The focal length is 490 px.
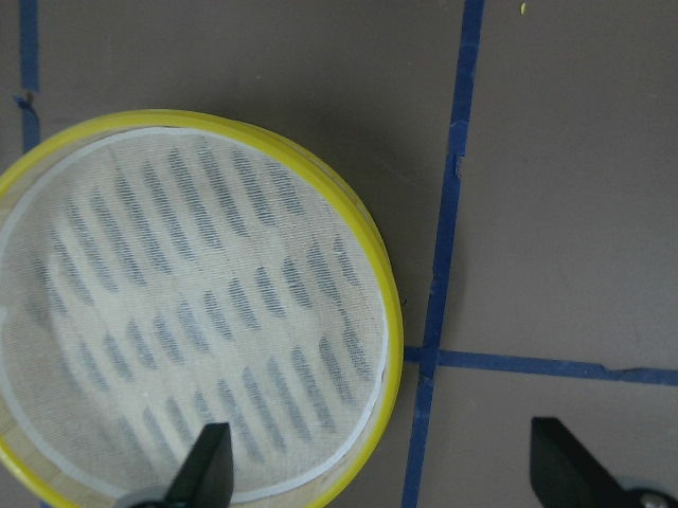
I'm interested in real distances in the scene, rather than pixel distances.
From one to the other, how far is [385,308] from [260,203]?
8.6cm

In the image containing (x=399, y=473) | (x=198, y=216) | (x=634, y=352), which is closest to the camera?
(x=198, y=216)

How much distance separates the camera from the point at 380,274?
22.3 centimetres

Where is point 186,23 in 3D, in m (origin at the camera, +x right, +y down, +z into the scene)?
(-0.082, -0.123, 0.263)

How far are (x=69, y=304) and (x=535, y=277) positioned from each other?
0.262m

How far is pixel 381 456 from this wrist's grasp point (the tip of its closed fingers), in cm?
16.7

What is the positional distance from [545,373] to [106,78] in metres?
0.303

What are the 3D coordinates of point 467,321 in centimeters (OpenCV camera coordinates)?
(7.4, 4.0, 29.0)

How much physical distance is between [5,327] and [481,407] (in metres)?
0.273

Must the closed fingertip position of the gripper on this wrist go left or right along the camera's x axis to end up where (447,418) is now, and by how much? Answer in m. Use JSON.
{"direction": "right", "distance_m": 0.054}

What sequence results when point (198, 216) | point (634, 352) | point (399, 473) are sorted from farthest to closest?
point (399, 473)
point (634, 352)
point (198, 216)

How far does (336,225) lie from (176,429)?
152mm

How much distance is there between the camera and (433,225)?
0.280m

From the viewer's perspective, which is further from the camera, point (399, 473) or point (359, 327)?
point (399, 473)

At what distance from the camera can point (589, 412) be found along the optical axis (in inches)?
11.78

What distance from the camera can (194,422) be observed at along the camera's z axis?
0.930 ft

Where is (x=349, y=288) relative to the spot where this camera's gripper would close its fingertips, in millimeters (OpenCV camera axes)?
(-8, -39, 102)

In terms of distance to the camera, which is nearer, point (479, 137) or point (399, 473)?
point (479, 137)

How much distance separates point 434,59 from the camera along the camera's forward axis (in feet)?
0.857

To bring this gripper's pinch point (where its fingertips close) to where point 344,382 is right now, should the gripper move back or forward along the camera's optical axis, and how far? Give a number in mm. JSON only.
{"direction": "forward", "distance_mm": 113}

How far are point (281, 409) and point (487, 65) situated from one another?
220 millimetres

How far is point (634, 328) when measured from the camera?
28.8cm

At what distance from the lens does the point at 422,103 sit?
0.873ft

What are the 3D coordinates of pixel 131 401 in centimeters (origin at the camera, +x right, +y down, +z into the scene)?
(-12.0, 8.5, 28.2)

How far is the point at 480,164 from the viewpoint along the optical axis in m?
0.272

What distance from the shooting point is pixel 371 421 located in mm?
249

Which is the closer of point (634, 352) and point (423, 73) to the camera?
point (423, 73)
